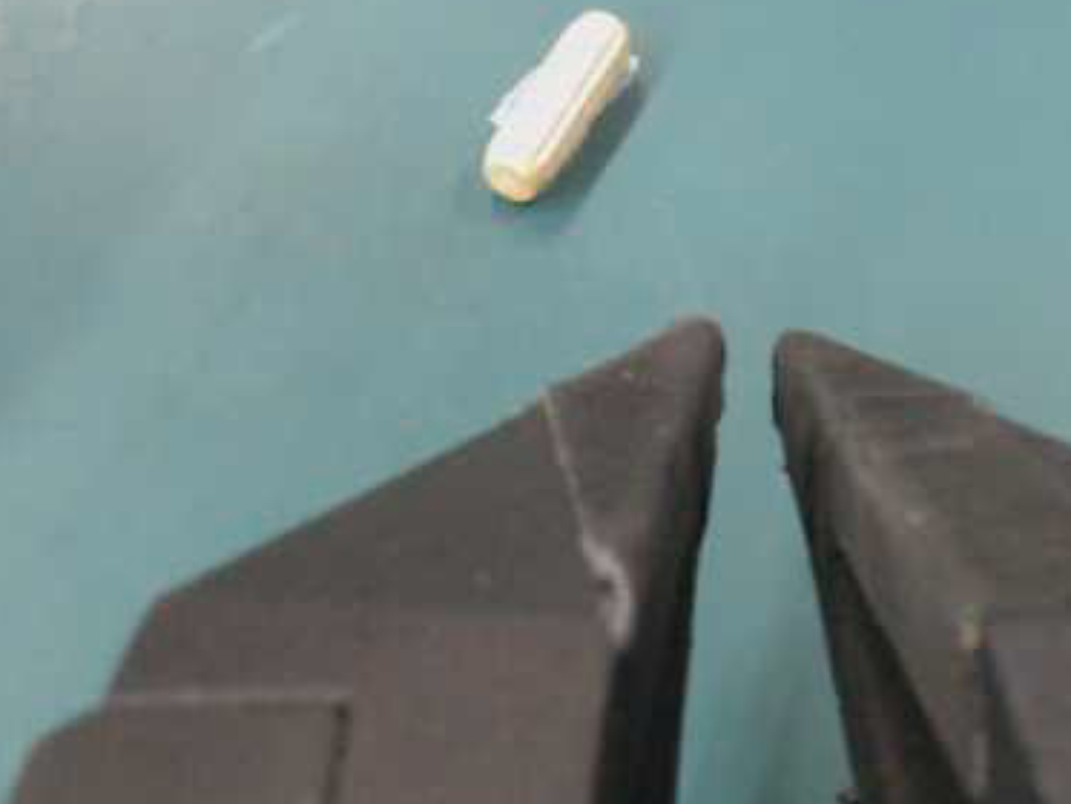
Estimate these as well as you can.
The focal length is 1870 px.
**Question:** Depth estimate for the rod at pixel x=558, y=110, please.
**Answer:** 8.2 inches

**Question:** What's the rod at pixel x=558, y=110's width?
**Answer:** 0.4 inches

